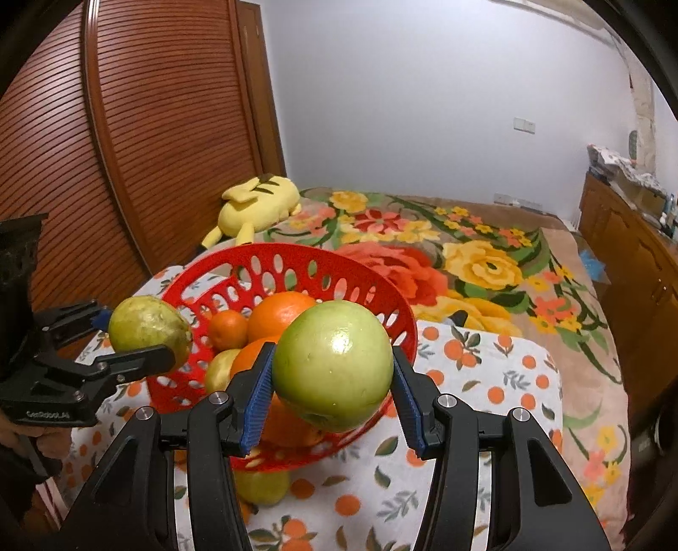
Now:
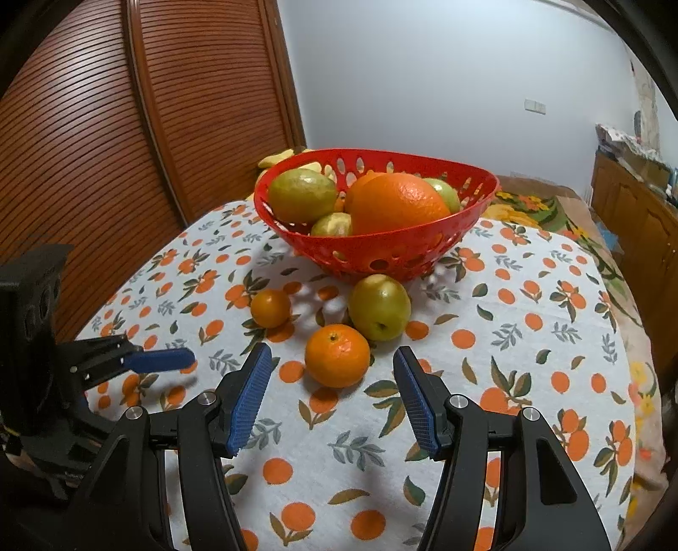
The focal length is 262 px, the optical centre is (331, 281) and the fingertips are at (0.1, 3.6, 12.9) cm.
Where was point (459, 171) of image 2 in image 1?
[388, 291]
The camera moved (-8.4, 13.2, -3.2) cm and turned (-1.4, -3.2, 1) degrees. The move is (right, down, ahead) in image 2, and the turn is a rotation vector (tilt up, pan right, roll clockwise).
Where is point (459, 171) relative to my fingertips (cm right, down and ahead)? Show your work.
Match in image 1: (388, 291)
Lens distortion: too large to triangulate
Depth by eye ~ 25.8 cm
Right of the camera ~ 14.9 cm
Down from the camera ~ -12.7 cm
From the fingertips = (right, down, depth) - fingertips = (14.9, -12.7, 25.8) - (0.1, 3.6, 12.9) = (14.8, -16.3, 12.9) cm
Between the fingers? no
